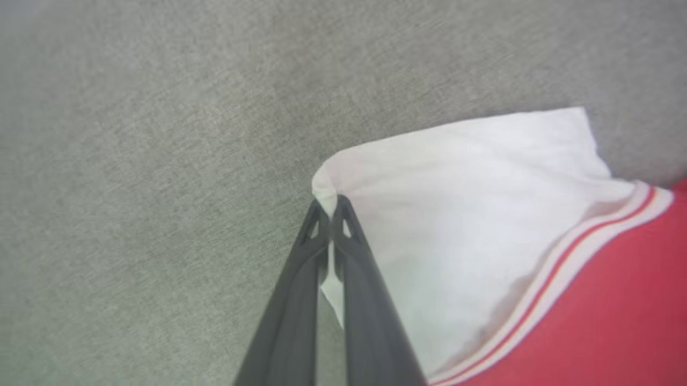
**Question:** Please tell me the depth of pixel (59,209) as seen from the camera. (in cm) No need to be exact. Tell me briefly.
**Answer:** Depth: 12cm.

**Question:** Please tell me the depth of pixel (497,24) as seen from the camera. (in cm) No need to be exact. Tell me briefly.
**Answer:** About 11cm.

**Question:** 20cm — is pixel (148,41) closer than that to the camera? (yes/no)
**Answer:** yes

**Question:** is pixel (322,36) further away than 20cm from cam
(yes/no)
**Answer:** no

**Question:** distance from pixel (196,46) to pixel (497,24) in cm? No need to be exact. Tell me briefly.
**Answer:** roughly 13cm

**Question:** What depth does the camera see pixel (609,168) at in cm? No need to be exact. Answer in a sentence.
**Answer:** It's roughly 11cm from the lens.

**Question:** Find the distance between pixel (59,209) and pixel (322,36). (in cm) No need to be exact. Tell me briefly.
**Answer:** Straight line: 14cm.

